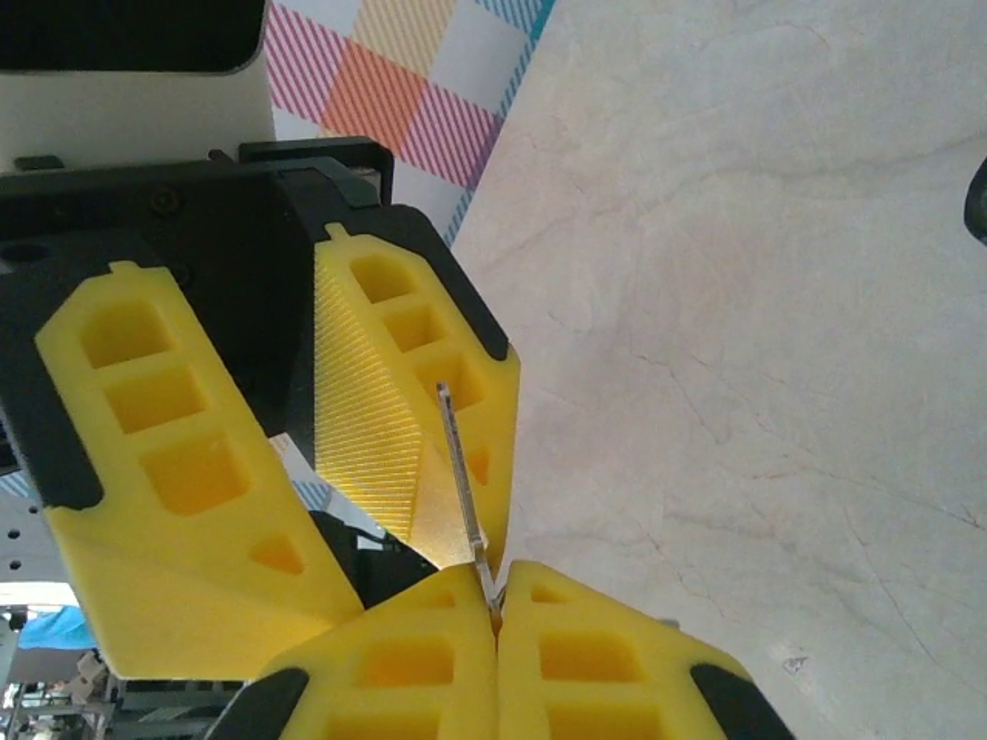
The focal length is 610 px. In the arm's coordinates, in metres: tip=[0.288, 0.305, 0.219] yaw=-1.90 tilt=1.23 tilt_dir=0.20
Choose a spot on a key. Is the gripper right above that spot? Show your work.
Key: at (460, 470)
Spot straight below the gripper: (496, 600)
Gap right in the image ~ 0.010 m, ignoring height (the point only appears left of the landing spot because of the viewpoint)
Gap up in the image ~ 0.015 m
Image right, in the arm's axes = (cos(yaw), sin(yaw)) = (cos(-1.90), sin(-1.90)) = (-0.323, -0.946)
Image up, in the arm's axes = (-sin(yaw), cos(yaw)) = (0.946, -0.323)
Move = gap right * image right + gap up * image up = 0.010 * (-0.323, -0.946) + 0.015 * (0.946, -0.323) = (0.011, -0.014) m
Target = tip + move = (0.288, 0.305) + (0.011, -0.014) = (0.299, 0.291) m
Length of the move = sqrt(0.011**2 + (-0.014)**2) = 0.018 m
Lined up (within 0.02 m)? 0.018 < 0.02, so yes
